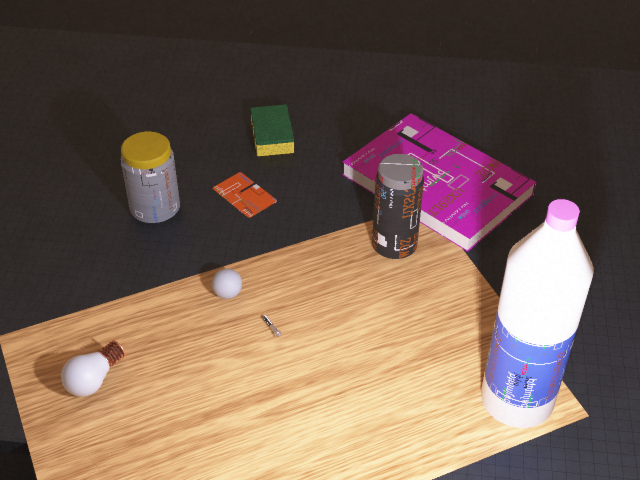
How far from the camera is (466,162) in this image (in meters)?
1.448

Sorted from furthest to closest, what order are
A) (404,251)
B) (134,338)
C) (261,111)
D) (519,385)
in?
(261,111)
(404,251)
(134,338)
(519,385)

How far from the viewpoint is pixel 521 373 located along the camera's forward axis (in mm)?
1082

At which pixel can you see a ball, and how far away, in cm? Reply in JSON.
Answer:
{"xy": [226, 283], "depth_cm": 126.4}

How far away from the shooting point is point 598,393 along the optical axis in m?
1.187

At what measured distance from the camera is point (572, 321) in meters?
1.027

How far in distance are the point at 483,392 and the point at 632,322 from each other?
243 millimetres

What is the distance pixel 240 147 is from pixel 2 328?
460 millimetres

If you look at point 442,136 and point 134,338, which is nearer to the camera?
point 134,338

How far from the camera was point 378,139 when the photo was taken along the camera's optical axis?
1485 millimetres

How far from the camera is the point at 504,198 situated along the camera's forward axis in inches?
54.86

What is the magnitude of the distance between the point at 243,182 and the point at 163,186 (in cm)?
14.8

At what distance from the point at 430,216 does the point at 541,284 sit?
0.401 m

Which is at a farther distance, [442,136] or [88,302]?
[442,136]

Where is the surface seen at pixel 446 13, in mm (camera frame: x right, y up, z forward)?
(389, 696, 3014)

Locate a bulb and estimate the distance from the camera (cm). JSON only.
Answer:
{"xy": [90, 369], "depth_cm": 115.4}

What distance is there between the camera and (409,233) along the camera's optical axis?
51.45 inches

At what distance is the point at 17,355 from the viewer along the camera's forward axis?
1.225 m

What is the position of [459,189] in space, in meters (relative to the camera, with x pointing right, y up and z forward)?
(0.200, 0.072, 1.407)
